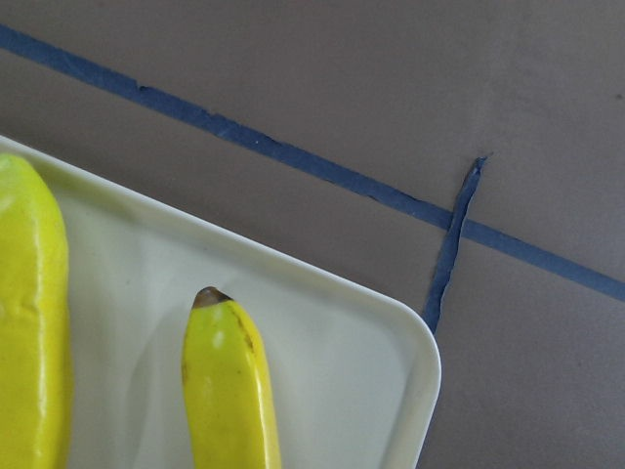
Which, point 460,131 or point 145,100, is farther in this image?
point 460,131

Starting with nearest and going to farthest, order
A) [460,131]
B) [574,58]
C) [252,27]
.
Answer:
[252,27]
[460,131]
[574,58]

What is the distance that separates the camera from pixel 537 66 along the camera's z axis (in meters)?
0.256

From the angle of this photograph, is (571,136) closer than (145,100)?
No

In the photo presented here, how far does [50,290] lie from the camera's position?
0.163m

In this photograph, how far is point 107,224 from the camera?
0.193 meters

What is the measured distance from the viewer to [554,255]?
246mm

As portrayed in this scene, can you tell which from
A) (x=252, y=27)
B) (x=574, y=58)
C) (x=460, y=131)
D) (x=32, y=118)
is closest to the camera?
(x=32, y=118)

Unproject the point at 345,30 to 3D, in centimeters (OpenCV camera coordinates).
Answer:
(1.6, -10.4, 23.0)

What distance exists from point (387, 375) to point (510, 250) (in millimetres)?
94

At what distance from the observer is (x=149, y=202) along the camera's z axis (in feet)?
0.636

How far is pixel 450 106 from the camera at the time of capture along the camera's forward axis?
0.240 m

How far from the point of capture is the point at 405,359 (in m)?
0.214

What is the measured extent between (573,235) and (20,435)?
0.271m

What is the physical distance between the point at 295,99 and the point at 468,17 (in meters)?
0.111

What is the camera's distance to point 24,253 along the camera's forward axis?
16.0cm

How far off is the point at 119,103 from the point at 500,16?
0.207 m

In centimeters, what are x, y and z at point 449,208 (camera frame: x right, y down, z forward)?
(7.0, -1.5, 23.4)

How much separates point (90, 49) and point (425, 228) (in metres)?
0.176

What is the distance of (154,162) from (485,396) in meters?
0.196

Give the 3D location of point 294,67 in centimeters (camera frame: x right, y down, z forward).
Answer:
(-0.9, -8.3, 22.2)

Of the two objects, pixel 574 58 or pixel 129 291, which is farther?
pixel 574 58

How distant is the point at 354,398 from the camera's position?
0.209m
